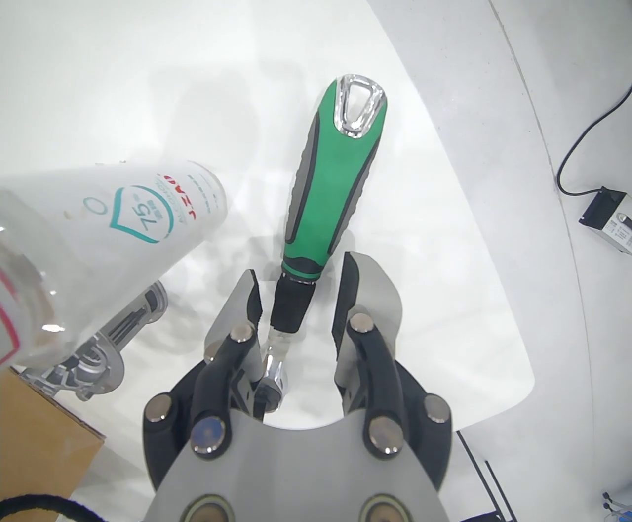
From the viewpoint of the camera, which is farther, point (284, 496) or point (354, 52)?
point (354, 52)

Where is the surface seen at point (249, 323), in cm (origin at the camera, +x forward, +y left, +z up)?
(9.1, 2.4, -2.5)

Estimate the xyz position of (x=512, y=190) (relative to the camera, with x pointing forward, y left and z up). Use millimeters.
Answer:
(670, -597, 205)

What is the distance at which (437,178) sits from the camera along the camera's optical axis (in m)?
0.119

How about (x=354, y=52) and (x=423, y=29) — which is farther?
(x=423, y=29)

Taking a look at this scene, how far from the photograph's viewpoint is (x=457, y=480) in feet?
4.189

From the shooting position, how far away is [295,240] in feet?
0.359

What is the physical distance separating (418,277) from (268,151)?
11.1 centimetres

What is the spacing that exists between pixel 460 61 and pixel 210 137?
0.780 m

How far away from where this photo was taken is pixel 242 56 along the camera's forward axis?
0.322 feet

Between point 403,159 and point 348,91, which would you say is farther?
point 403,159

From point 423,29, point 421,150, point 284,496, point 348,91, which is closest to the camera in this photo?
point 284,496

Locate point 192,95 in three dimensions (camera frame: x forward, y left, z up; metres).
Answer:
(0.105, 0.054, 0.076)

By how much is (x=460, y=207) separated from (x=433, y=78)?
2.259 ft

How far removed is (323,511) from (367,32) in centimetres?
15.5

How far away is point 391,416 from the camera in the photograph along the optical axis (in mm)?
60

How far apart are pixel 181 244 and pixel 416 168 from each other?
112 mm

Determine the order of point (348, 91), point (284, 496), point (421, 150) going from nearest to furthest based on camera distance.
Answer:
point (284, 496), point (348, 91), point (421, 150)

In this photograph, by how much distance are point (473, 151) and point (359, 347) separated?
80.1 cm

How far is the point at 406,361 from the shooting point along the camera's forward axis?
0.562 feet

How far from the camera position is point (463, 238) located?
0.132m

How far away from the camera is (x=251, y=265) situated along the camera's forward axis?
14.1cm

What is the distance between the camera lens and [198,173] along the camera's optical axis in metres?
0.103
